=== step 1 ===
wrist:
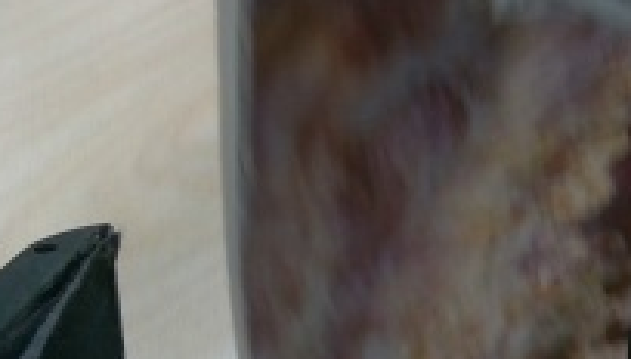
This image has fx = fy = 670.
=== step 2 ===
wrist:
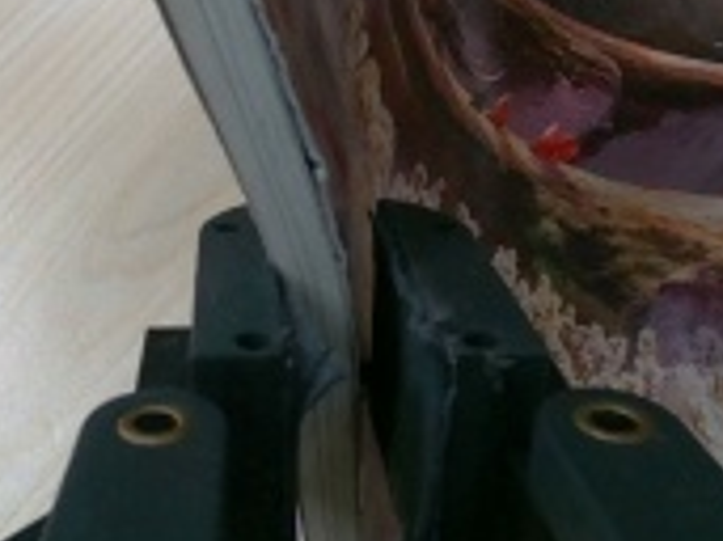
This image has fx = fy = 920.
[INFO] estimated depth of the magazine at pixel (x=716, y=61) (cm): 18.9
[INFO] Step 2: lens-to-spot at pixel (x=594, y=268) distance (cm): 16.7
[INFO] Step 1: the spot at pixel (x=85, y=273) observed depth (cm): 8.6
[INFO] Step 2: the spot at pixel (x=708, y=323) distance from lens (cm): 15.1
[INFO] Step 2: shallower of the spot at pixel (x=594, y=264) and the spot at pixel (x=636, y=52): spot at pixel (x=594, y=264)
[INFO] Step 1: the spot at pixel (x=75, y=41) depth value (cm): 20.0
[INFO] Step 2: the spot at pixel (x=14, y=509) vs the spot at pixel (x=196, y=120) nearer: spot at pixel (x=14, y=509)
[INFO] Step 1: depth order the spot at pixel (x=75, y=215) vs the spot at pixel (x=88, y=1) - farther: spot at pixel (x=88, y=1)
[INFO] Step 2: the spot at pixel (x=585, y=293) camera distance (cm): 16.3
